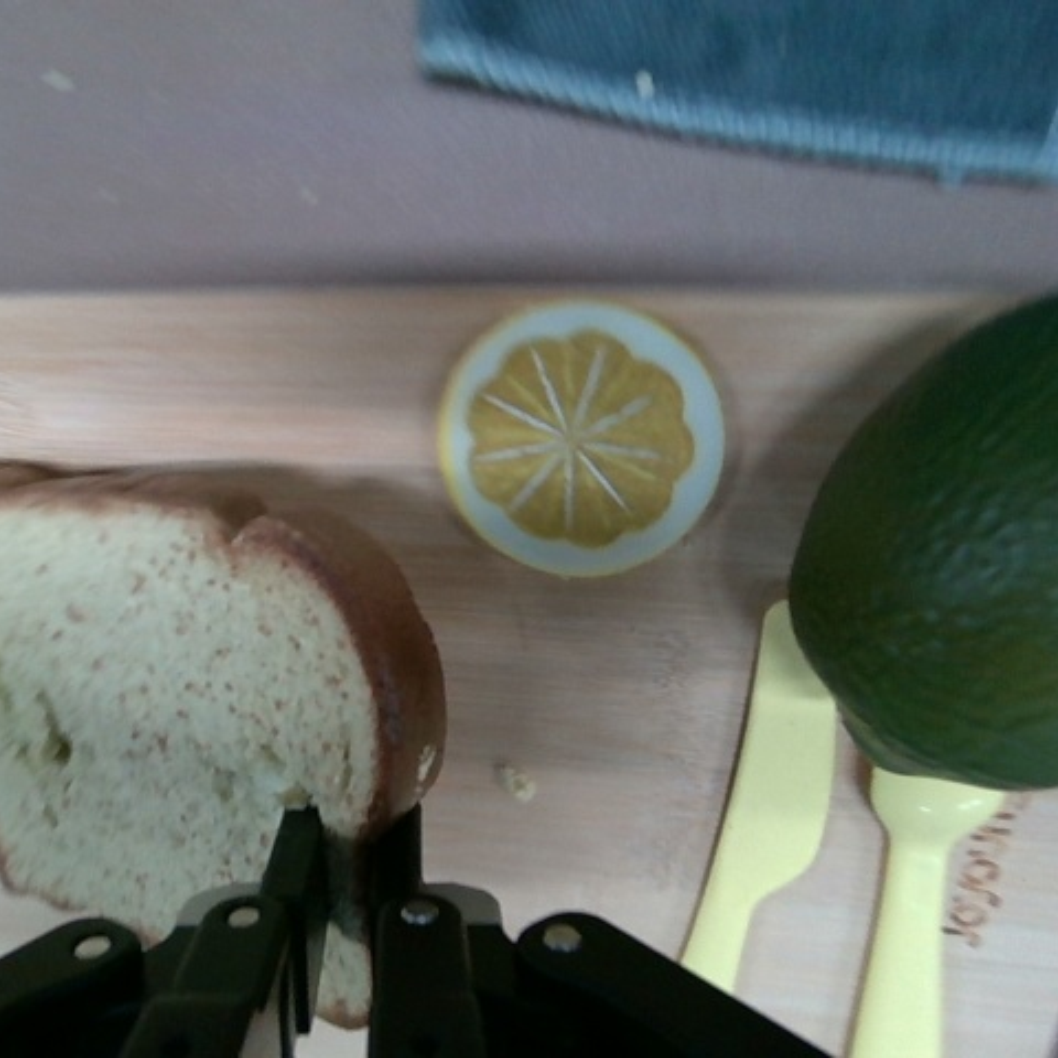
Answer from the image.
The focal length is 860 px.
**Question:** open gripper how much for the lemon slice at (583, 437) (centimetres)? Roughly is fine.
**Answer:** Roughly 6 centimetres

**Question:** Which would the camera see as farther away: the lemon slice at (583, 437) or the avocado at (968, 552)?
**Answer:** The lemon slice

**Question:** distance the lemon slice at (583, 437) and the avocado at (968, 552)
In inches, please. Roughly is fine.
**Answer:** Roughly 3 inches

